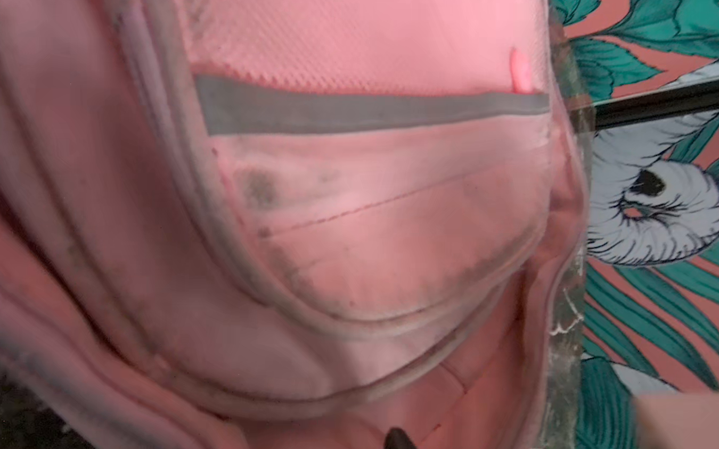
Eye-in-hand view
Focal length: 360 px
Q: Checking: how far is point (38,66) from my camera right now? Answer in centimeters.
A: 5.3 centimeters
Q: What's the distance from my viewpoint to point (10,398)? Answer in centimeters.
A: 6.9 centimeters
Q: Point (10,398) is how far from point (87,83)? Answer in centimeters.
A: 7.0 centimeters
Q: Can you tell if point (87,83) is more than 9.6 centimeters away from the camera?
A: No
